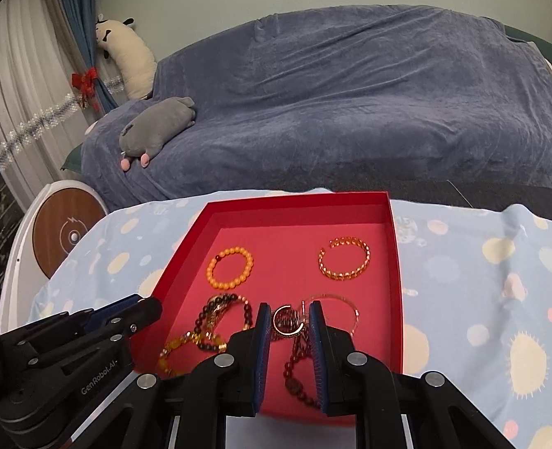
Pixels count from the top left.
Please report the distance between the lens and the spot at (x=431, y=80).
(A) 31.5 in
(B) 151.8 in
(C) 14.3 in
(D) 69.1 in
A
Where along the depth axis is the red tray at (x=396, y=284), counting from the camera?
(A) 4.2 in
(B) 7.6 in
B
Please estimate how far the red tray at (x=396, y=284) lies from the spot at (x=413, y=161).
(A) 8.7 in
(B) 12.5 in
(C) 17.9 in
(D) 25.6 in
D
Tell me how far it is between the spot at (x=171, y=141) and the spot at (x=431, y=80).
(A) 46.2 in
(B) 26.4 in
A
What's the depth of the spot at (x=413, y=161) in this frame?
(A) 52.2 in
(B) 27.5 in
B
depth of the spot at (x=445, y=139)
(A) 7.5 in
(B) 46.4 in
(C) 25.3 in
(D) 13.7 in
C
